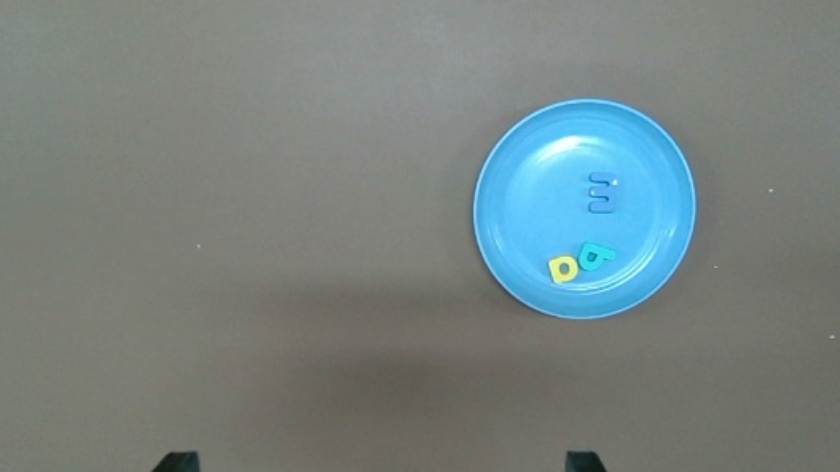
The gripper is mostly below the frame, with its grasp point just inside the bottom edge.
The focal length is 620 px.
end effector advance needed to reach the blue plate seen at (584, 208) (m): 0.41
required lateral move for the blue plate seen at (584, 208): right
